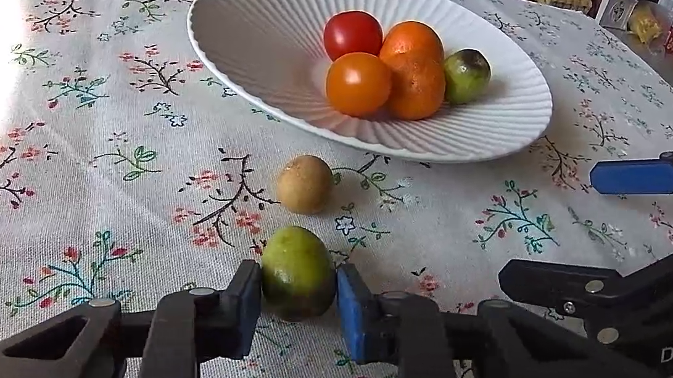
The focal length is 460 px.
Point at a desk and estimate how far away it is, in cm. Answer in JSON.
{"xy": [4, 128], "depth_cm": 20.6}
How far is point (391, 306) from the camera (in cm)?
10.4
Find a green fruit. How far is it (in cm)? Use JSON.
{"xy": [298, 272], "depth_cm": 14.3}
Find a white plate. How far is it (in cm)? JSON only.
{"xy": [250, 36], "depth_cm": 25.5}
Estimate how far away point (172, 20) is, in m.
0.315
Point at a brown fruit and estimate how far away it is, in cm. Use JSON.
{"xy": [304, 184], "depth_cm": 18.4}
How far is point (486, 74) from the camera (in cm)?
23.1
